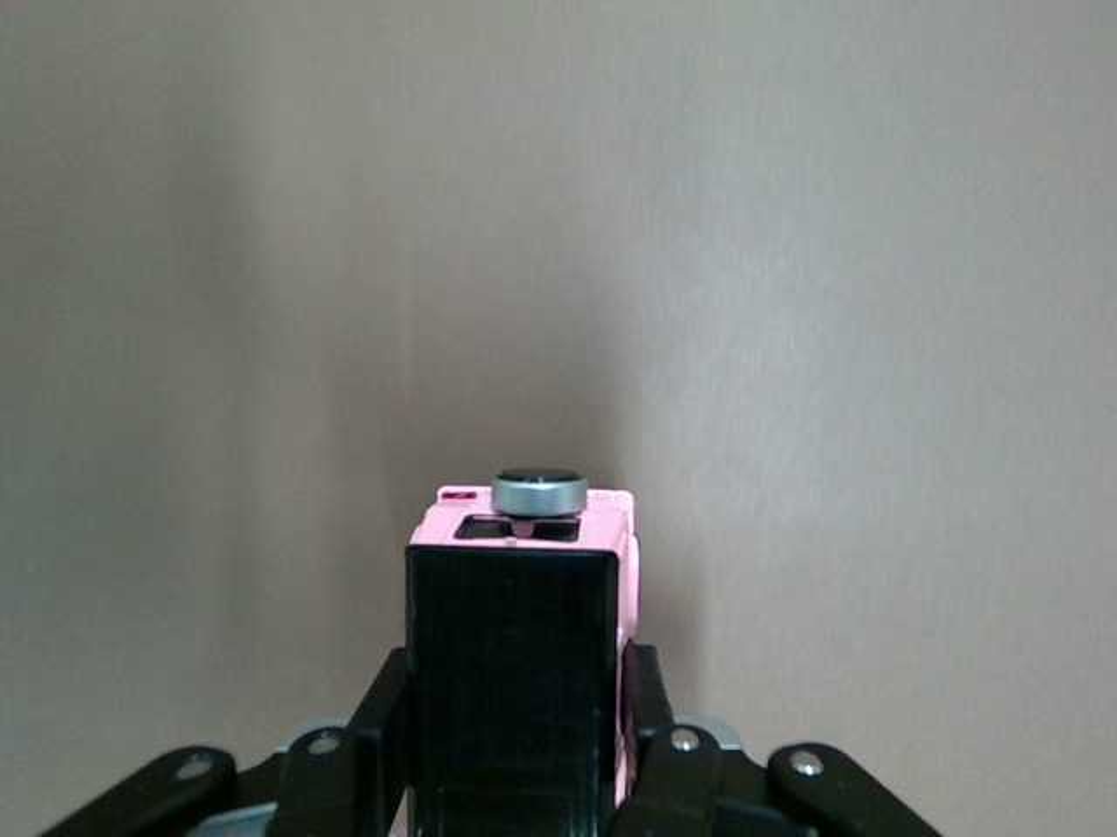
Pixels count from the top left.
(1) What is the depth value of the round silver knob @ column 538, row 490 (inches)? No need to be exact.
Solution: 6 inches, roughly.
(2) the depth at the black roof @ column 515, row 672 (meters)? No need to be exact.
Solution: Roughly 0.14 meters from the viewpoint.
